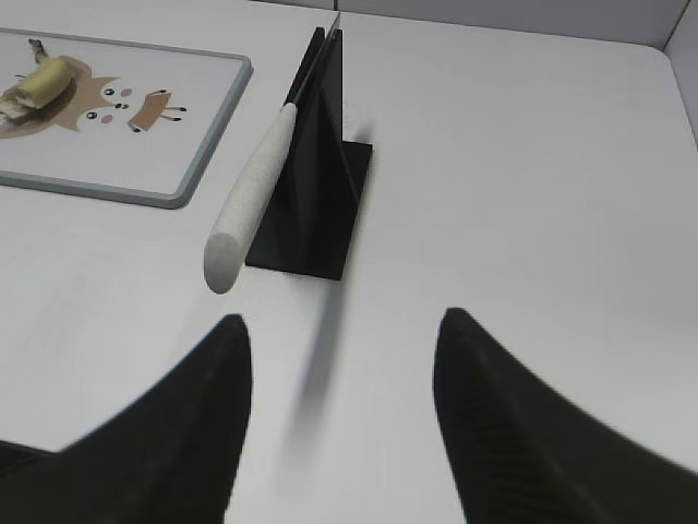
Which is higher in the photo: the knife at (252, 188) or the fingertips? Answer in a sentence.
In the photo, the knife at (252, 188) appears higher than the fingertips.

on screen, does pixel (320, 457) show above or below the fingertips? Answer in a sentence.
Pixel (320, 457) appears below the fingertips in the frame.

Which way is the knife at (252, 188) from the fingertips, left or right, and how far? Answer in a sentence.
Taken left-right from the claw, the knife at (252, 188) is located 4.5 cm to the left.

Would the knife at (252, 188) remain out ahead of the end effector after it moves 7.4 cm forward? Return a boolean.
true

